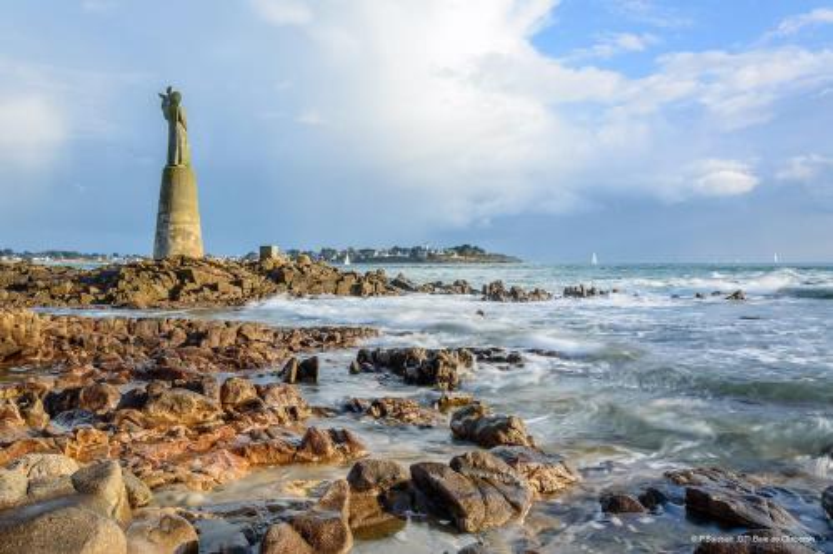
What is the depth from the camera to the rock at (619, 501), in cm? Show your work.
Opposite edges: (599, 503), (642, 503)
Real size parallel to the image plane ≈ 31.6 cm
Apparent size = 642 - 599 = 43 px
Focal length ≈ 640 px
Distance from the camera = focal length * real size / apparent size = 640 * 31.6 / 43 = 470.3 cm
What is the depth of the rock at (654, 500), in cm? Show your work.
Opposite edges: (642, 505), (663, 491)
Real size parallel to the image plane ≈ 19.1 cm
Apparent size = sqrt((663 - 642)^2 + (505 - 491)^2) = 25 px
Distance from the camera = focal length * real size / apparent size = 640 * 19.1 / 25 = 489.0 cm
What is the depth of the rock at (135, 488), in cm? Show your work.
Opposite edges: (125, 468), (134, 508)
Real size parallel to the image plane ≈ 28.7 cm
Apparent size = sqrt((134 - 125)^2 + (508 - 468)^2) = 41 px
Distance from the camera = focal length * real size / apparent size = 640 * 28.7 / 41 = 448.0 cm
